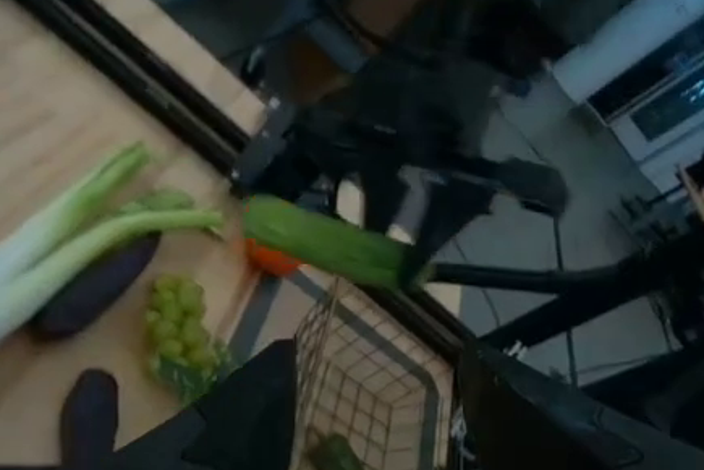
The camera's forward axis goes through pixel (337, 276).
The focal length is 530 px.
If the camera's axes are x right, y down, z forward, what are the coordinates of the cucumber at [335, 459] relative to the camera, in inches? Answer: (0.0, 7.1, 20.2)
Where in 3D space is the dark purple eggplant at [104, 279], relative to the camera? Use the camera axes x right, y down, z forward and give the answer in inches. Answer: (-7.7, 0.1, 17.3)
